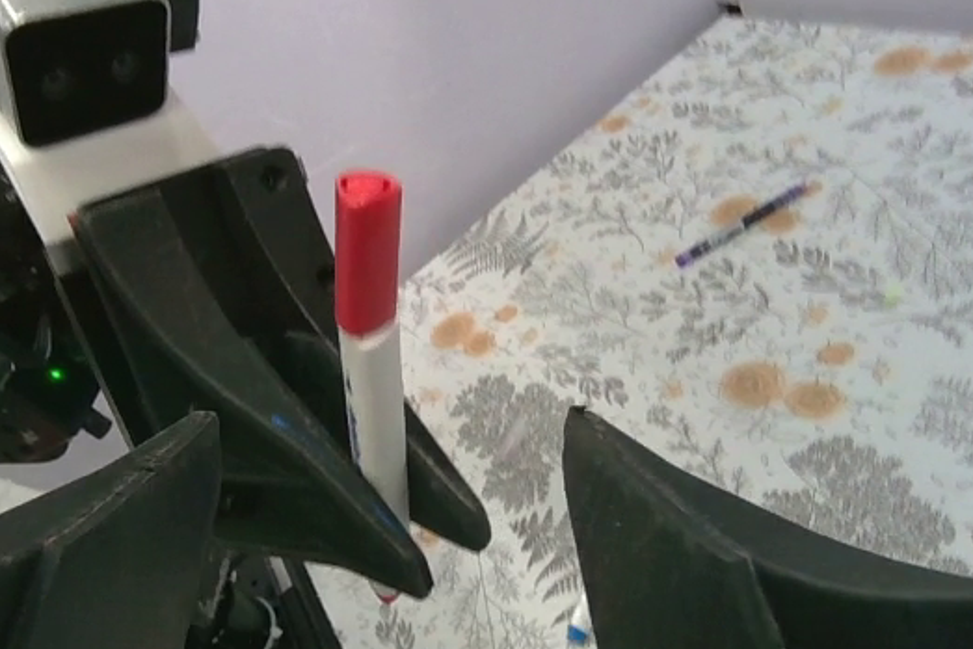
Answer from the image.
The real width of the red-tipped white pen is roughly 0.5 inches.
